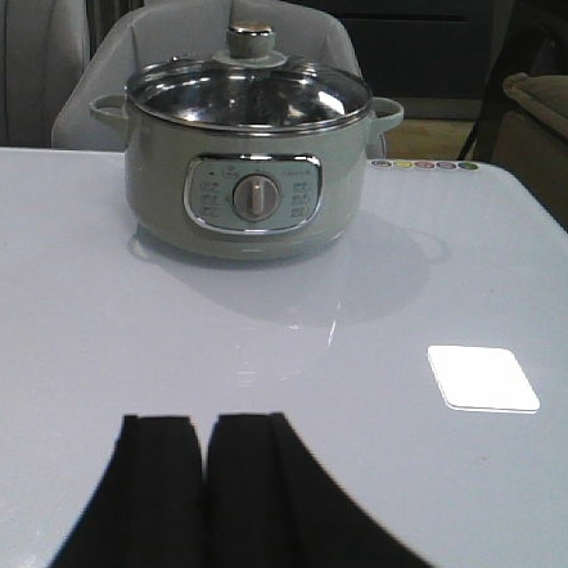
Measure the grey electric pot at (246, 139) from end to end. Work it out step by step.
Real size ~ 25.5 cm
Opposite edges: (127, 84), (355, 211)
Size in the image = sqrt((355 - 127)**2 + (211 - 84)**2) = 261 px
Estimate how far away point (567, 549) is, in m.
0.366
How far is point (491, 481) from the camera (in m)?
0.403
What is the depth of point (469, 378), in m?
0.485
